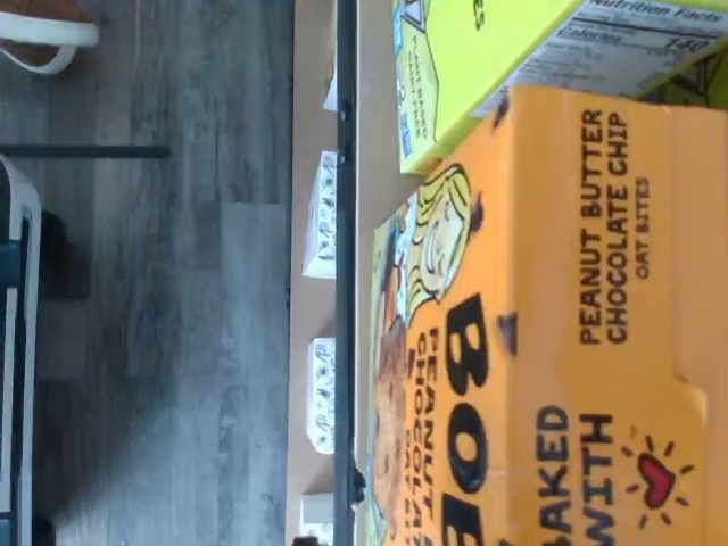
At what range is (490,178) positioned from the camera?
0.144 metres

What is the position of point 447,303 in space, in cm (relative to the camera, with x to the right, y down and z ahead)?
(1.8, 0.4, 16.5)

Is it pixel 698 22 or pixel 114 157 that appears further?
pixel 114 157

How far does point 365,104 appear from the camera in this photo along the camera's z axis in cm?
28.9

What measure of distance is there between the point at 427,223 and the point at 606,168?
6.5cm

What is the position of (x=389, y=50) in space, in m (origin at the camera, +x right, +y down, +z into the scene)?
(0.007, -0.100, 0.293)

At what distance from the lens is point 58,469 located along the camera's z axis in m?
0.914

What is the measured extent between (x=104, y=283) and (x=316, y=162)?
340 millimetres

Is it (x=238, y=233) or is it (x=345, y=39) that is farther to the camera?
(x=238, y=233)

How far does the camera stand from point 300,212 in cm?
93.6

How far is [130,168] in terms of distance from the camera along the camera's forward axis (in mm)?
982

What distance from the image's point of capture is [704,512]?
129mm

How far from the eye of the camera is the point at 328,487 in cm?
88.6

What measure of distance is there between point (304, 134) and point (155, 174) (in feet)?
0.740

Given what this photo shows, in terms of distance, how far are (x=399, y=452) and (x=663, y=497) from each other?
0.090 meters

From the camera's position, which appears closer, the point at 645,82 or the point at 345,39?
the point at 645,82

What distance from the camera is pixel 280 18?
3.453 ft

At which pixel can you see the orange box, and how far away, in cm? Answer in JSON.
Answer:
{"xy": [545, 342], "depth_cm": 13.0}
